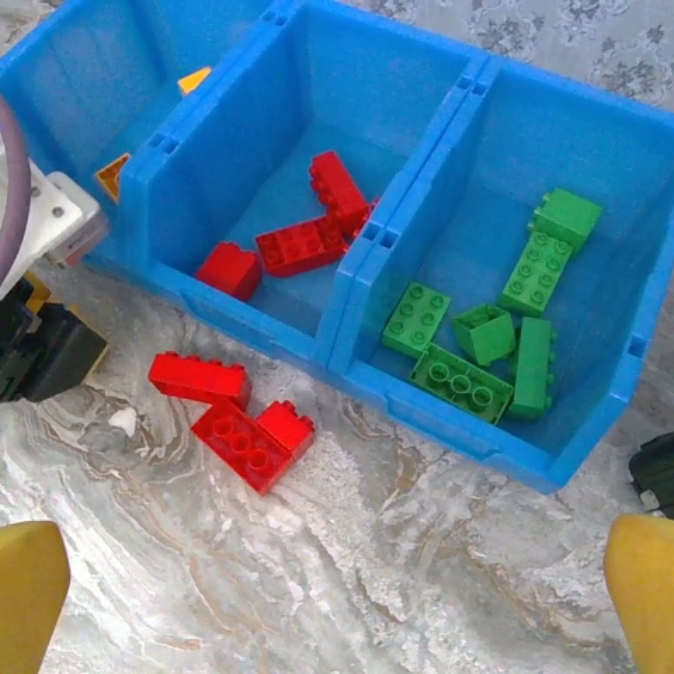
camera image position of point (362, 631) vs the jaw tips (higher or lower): Lower.
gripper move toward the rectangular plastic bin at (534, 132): Right by 14cm; up by 4cm; forward by 34cm.
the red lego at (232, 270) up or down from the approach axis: Down.
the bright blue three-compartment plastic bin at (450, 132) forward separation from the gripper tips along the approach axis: 29cm.
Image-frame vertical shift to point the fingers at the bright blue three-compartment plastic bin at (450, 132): Up.
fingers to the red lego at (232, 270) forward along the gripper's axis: 31cm.
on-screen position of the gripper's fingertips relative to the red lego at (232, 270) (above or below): Below.
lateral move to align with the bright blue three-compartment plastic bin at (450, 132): Right by 7cm.
